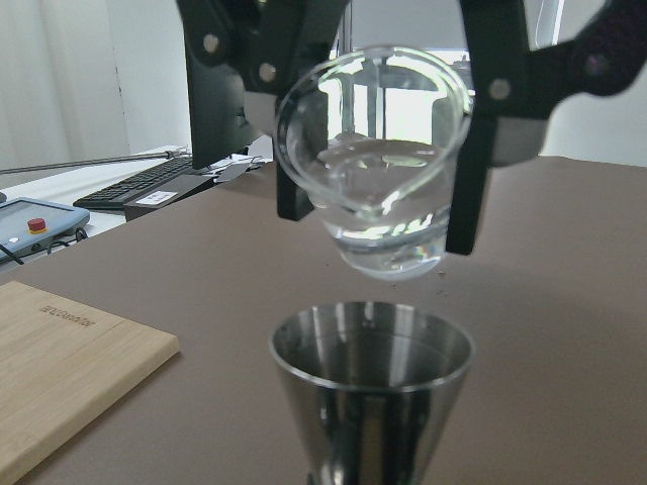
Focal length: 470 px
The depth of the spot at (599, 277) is 575 millimeters.
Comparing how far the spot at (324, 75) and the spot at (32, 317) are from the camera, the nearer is the spot at (324, 75).
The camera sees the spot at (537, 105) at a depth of 123 millimeters.
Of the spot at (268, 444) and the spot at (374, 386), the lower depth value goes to the spot at (374, 386).
